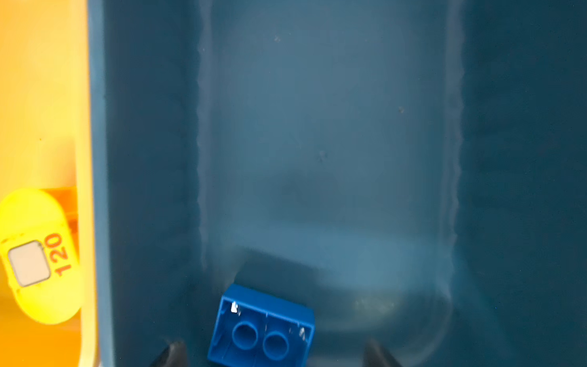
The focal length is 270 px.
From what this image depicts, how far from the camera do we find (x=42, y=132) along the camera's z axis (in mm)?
149

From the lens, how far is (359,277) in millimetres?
146

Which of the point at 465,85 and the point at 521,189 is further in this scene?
the point at 465,85

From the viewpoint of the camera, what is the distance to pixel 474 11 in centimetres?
14.1

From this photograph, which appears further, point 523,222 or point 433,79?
point 433,79

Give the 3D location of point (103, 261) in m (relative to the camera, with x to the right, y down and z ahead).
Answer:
(-0.064, 0.025, 0.084)

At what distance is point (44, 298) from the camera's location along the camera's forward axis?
0.117m

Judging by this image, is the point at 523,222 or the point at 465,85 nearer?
the point at 523,222

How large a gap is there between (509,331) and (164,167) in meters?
0.160

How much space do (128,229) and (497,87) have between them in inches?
6.53

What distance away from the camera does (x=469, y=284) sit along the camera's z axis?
0.450 ft

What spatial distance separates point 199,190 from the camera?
14.2cm

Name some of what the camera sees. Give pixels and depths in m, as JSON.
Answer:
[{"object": "blue brick", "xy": [262, 335], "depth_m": 0.130}, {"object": "teal tub", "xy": [531, 173], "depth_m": 0.111}]

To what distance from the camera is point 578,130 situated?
95mm

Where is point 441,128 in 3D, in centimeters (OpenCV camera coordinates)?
(7.5, -2.6, 14.5)

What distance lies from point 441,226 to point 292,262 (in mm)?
80

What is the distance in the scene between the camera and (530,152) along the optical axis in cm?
11.2

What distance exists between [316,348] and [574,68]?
15.4 centimetres
